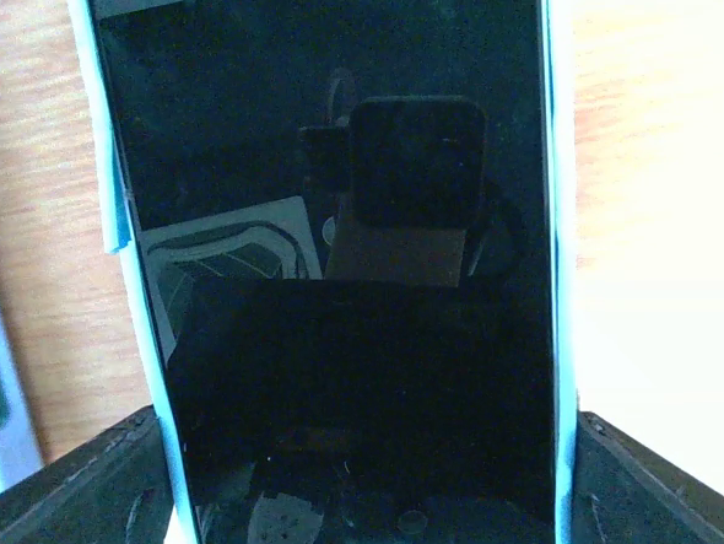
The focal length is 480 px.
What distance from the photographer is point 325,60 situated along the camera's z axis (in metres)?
0.075

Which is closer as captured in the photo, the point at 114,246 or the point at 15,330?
the point at 114,246

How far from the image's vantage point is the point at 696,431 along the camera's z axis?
95 mm

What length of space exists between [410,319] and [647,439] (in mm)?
58

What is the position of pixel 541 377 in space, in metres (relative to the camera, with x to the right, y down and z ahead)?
(0.030, 0.018, 0.081)

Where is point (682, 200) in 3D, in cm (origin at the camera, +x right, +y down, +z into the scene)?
(5.9, -1.3, 8.7)

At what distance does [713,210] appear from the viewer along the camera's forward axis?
8.6cm

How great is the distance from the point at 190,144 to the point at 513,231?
5.4cm

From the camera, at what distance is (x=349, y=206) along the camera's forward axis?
79 mm

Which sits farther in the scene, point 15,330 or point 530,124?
point 15,330

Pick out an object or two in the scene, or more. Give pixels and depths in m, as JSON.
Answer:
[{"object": "phone", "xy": [345, 221], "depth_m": 0.079}]

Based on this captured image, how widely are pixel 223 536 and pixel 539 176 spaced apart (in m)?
0.085

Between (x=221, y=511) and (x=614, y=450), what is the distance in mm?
68

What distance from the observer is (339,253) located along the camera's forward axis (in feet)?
0.262

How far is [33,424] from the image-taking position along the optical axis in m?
0.110

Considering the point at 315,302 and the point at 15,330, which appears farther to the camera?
the point at 15,330

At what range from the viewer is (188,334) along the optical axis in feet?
0.274

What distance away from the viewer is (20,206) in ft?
0.324
